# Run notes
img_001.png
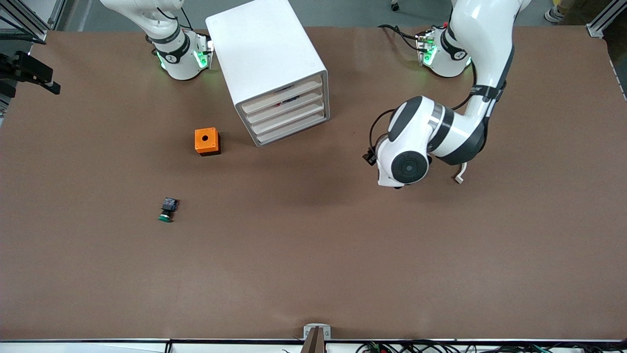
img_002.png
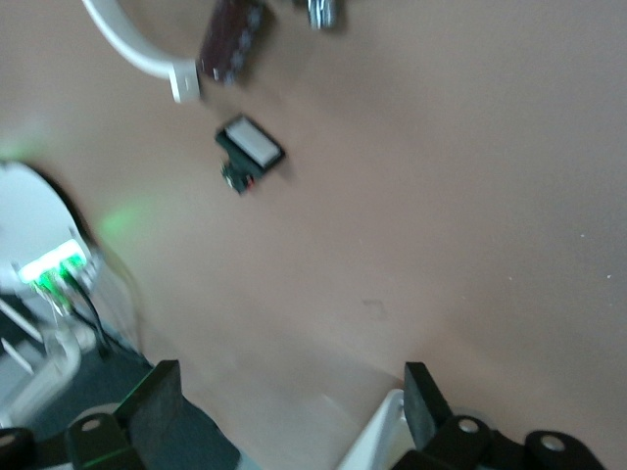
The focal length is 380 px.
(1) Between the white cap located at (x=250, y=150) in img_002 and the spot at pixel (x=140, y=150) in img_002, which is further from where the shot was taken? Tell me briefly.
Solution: I'd go with the spot at pixel (x=140, y=150) in img_002.
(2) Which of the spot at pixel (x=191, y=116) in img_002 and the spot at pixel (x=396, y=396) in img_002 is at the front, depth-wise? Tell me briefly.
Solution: The spot at pixel (x=191, y=116) in img_002.
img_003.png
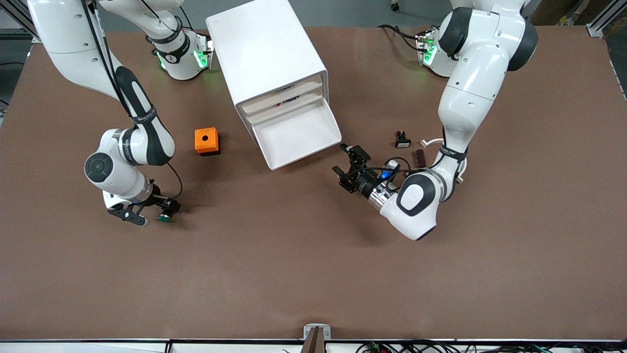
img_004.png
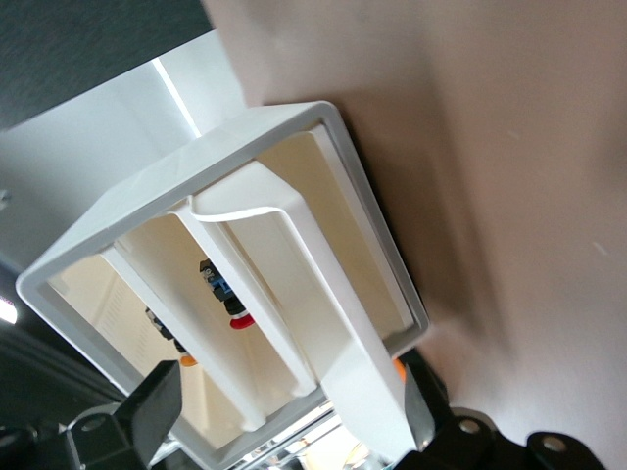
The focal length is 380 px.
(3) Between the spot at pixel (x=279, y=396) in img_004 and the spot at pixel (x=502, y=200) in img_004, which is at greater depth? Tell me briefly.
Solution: The spot at pixel (x=279, y=396) in img_004 is the farther one.
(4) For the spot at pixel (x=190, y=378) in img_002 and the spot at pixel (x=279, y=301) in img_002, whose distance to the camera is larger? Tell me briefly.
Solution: The spot at pixel (x=190, y=378) in img_002, it's more distant.
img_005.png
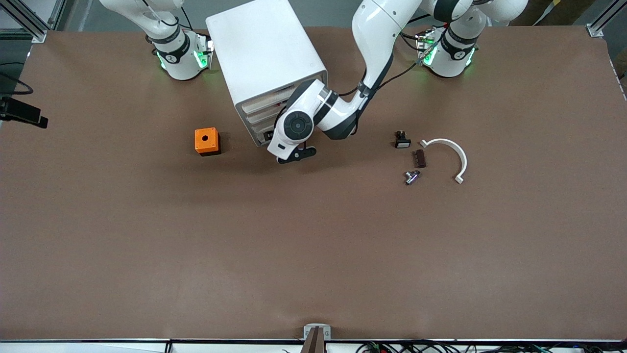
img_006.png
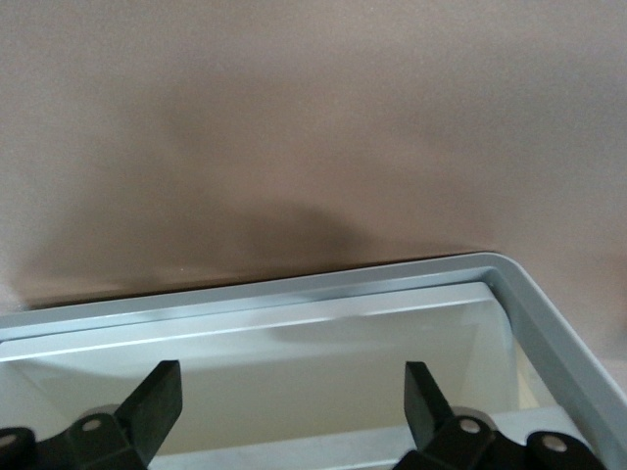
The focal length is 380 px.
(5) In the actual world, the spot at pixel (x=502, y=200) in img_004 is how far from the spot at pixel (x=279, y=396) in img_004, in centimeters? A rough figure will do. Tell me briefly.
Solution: My estimate is 34 centimetres.
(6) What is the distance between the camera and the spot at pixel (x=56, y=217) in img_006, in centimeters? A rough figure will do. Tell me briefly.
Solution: That's 17 centimetres.
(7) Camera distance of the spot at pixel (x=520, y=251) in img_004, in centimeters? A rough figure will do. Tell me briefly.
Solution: Roughly 20 centimetres.
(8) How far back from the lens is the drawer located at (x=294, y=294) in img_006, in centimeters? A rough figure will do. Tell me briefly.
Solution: Approximately 19 centimetres.
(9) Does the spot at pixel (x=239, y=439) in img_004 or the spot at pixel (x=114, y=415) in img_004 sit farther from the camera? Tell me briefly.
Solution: I'd go with the spot at pixel (x=239, y=439) in img_004.
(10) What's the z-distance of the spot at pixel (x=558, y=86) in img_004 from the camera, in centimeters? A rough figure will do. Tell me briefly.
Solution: Close to 13 centimetres.
